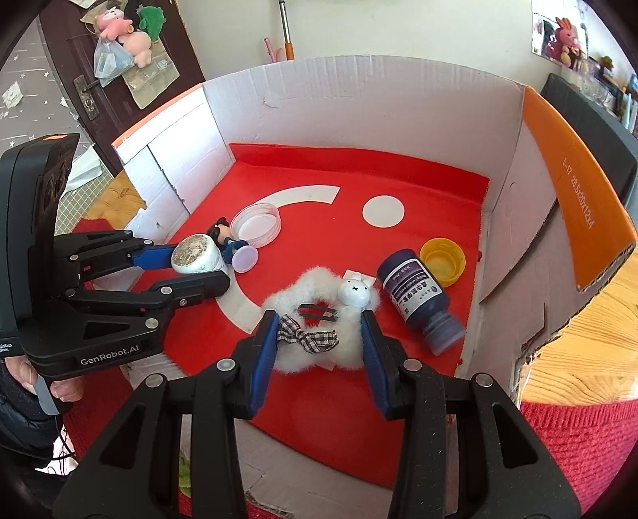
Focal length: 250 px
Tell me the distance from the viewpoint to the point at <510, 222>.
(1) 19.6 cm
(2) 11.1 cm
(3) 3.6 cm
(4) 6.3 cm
2
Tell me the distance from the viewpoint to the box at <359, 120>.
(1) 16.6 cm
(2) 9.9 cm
1
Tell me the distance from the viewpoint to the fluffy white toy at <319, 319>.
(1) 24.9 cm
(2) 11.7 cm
2
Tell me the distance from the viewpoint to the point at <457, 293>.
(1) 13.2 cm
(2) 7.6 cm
1
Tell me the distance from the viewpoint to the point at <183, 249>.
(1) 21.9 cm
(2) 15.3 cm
2
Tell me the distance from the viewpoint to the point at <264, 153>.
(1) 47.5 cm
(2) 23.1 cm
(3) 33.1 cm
2
